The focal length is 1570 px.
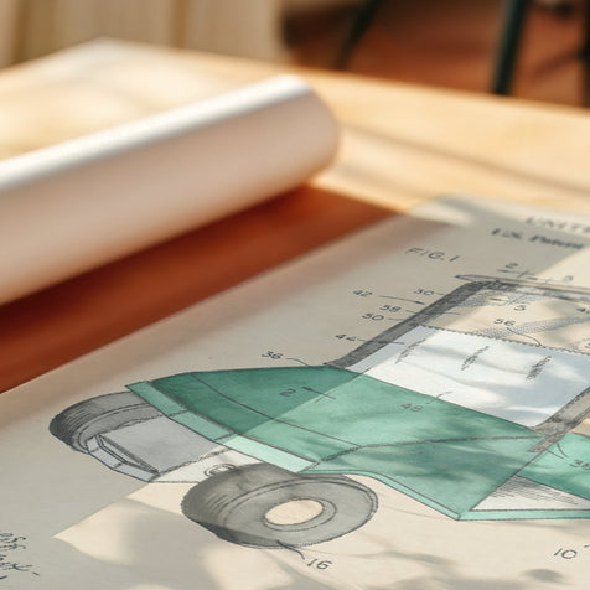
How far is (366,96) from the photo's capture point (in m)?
1.22

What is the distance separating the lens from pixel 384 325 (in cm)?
78

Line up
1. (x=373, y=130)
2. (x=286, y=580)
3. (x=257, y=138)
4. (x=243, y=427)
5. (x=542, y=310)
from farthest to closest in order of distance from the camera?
(x=373, y=130) > (x=257, y=138) > (x=542, y=310) > (x=243, y=427) > (x=286, y=580)

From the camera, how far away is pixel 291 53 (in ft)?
10.9

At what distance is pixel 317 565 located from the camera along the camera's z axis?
561 millimetres

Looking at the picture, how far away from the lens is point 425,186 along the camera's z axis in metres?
1.02

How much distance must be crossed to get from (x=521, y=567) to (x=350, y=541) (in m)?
0.06

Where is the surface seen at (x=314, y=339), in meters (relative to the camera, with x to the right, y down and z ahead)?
(0.01, 0.02, 0.77)

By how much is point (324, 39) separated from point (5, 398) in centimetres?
280

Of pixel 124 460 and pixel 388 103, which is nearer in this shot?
pixel 124 460

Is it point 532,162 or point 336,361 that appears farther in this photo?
point 532,162

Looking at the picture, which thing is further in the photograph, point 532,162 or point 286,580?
point 532,162

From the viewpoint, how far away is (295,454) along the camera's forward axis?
64 centimetres

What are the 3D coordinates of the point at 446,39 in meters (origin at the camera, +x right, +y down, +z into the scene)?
(0.33, -0.56, 3.45)

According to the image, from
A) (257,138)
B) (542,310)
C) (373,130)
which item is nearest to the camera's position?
(542,310)

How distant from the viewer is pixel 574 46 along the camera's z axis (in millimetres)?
3342

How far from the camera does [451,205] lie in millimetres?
979

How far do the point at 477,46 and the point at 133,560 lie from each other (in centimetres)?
292

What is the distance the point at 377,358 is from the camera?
2.43 feet

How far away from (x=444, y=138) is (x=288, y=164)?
0.19 meters

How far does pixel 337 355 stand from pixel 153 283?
159 millimetres

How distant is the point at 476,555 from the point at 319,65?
2.72m

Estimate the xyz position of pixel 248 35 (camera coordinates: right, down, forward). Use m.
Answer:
(-0.09, -0.49, 2.96)
